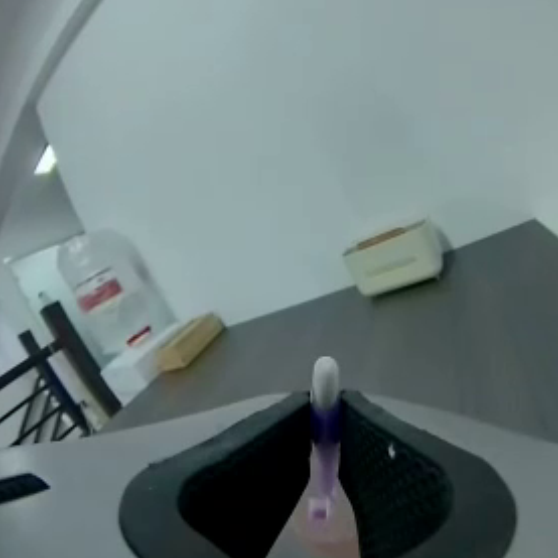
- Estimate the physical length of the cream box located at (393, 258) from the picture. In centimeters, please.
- around 19.4 cm
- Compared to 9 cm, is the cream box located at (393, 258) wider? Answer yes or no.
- yes
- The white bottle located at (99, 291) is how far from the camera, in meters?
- around 0.805 m
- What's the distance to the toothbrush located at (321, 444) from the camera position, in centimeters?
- around 9.8 cm
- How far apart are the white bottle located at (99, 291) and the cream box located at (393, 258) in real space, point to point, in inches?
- around 33.7 in
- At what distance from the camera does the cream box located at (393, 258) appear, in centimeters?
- around 57.1 cm
